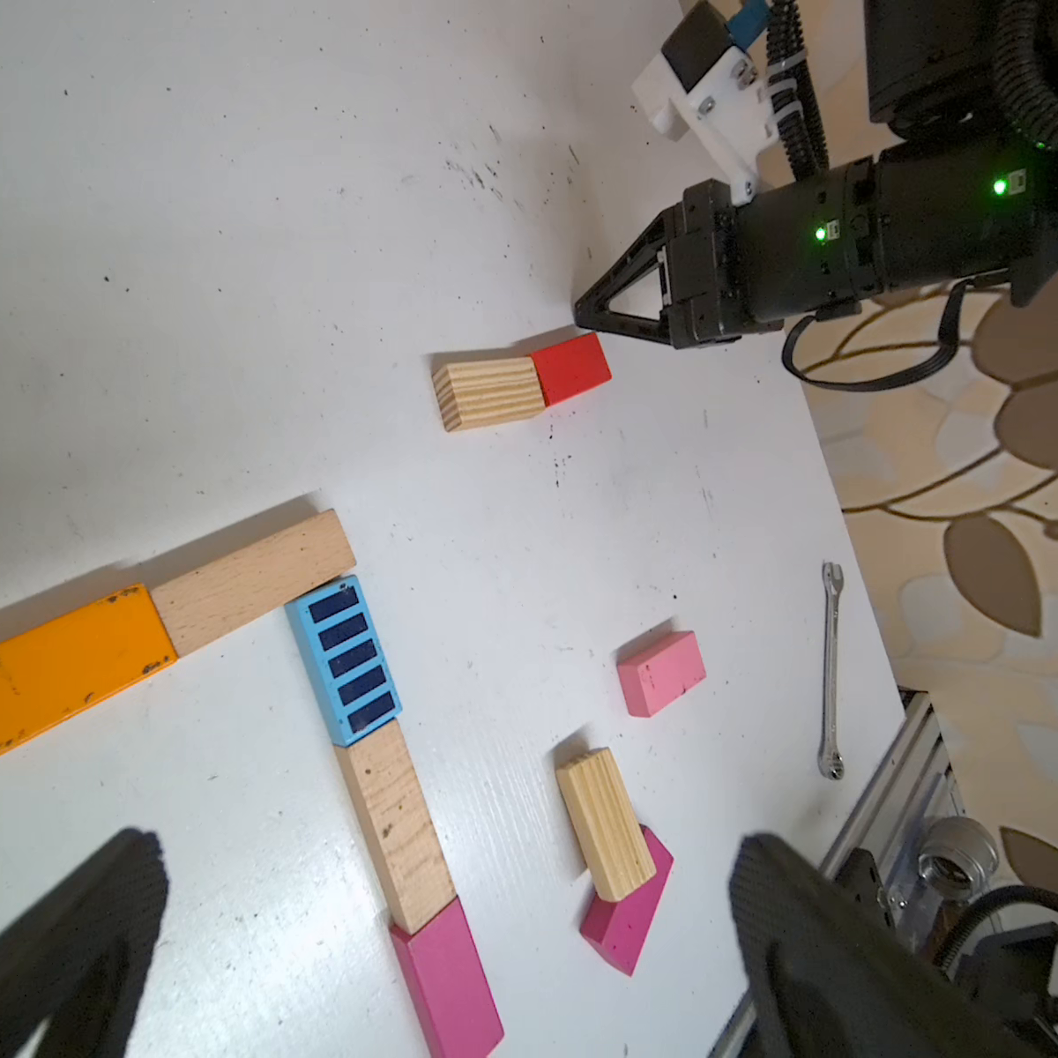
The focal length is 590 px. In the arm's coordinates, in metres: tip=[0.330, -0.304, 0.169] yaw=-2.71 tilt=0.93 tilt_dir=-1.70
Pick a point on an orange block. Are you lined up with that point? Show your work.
Orange block: pixel (55, 668)
Spot straight below the gripper: (213, 778)
Error right in the picture ~ -0.053 m
Error up in the picture ~ 0.035 m
Picture right, in the arm's axes = (cos(yaw), sin(yaw)) = (cos(-2.71), sin(-2.71)) = (-0.908, -0.418)
Picture up, in the arm's axes = (-sin(yaw), cos(yaw)) = (0.418, -0.908)
Move = error right * picture right + error up * picture up = -0.053 * (-0.908, -0.418) + 0.035 * (0.418, -0.908) = (0.063, -0.010) m
Goal = tip + move = (0.330, -0.304) + (0.063, -0.010) = (0.393, -0.314) m
Length of the move = sqrt(0.063**2 + (-0.010)**2) = 0.064 m
Lined up (within 0.02 m)? 0.064 >= 0.02, so no
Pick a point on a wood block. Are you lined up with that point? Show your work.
Wood block: pixel (254, 581)
Spot straight below the gripper: (213, 778)
Error right in the picture ~ 0.004 m
Error up in the picture ~ 0.065 m
Picture right, in the arm's axes = (cos(yaw), sin(yaw)) = (cos(-2.71), sin(-2.71)) = (-0.908, -0.418)
Picture up, in the arm's axes = (-sin(yaw), cos(yaw)) = (0.418, -0.908)
Move = error right * picture right + error up * picture up = 0.004 * (-0.908, -0.418) + 0.065 * (0.418, -0.908) = (0.024, -0.061) m
Goal = tip + move = (0.330, -0.304) + (0.024, -0.061) = (0.354, -0.365) m
Length of the move = sqrt(0.024**2 + (-0.061)**2) = 0.066 m
Lined up (within 0.02 m)? 0.066 >= 0.02, so no
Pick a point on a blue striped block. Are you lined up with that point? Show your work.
Blue striped block: pixel (344, 659)
Spot straight below the gripper: (213, 778)
Error right in the picture ~ 0.042 m
Error up in the picture ~ 0.040 m
Picture right, in the arm's axes = (cos(yaw), sin(yaw)) = (cos(-2.71), sin(-2.71)) = (-0.908, -0.418)
Picture up, in the arm's axes = (-sin(yaw), cos(yaw)) = (0.418, -0.908)
Move = error right * picture right + error up * picture up = 0.042 * (-0.908, -0.418) + 0.040 * (0.418, -0.908) = (-0.021, -0.054) m
Goal = tip + move = (0.330, -0.304) + (-0.021, -0.054) = (0.309, -0.358) m
Length of the move = sqrt((-0.021)**2 + (-0.054)**2) = 0.058 m
Lined up (within 0.02 m)? 0.058 >= 0.02, so no
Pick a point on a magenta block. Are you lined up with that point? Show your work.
Magenta block: pixel (446, 981)
Spot straight below the gripper: (213, 778)
Error right in the picture ~ 0.095 m
Error up in the picture ~ -0.076 m
Picture right, in the arm's axes = (cos(yaw), sin(yaw)) = (cos(-2.71), sin(-2.71)) = (-0.908, -0.418)
Picture up, in the arm's axes = (-sin(yaw), cos(yaw)) = (0.418, -0.908)
Move = error right * picture right + error up * picture up = 0.095 * (-0.908, -0.418) + (-0.076) * (0.418, -0.908) = (-0.118, 0.029) m
Goal = tip + move = (0.330, -0.304) + (-0.118, 0.029) = (0.212, -0.275) m
Length of the move = sqrt((-0.118)**2 + 0.029**2) = 0.122 m
Lined up (within 0.02 m)? 0.122 >= 0.02, so no
